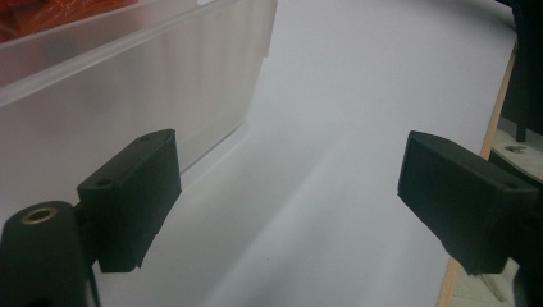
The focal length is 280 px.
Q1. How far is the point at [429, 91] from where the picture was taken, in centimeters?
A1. It's 25.5 centimeters away.

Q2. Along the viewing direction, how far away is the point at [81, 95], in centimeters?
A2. About 6.9 centimeters.

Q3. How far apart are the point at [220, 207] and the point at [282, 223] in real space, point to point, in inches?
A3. Approximately 1.3 inches.

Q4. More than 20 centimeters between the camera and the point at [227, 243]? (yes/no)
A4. No

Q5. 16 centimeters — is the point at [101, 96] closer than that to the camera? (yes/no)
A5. Yes

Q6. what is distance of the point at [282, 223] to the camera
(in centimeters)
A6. It's roughly 14.8 centimeters from the lens.

